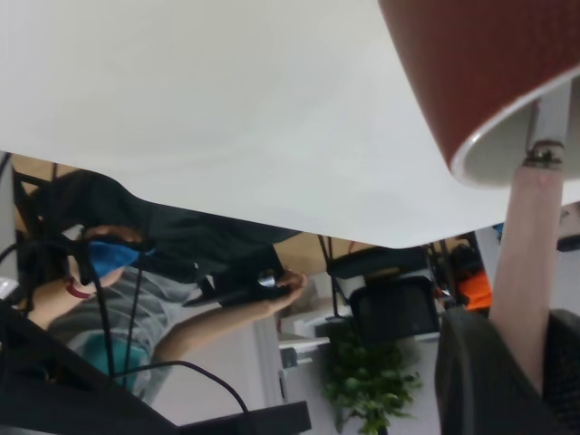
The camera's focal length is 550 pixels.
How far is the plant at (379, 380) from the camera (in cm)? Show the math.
Physical size ≈ 52.8 cm
Opposite edges: (326, 375), (420, 385)
Size in the image = √((420 - 326)² + (385 - 375)²) = 95 px
Depth = focal length · physical size / size in the image = 550 · 52.8 / 95 = 305.7 cm
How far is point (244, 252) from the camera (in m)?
1.17
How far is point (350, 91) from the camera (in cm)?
25.7
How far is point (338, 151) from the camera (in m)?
0.31
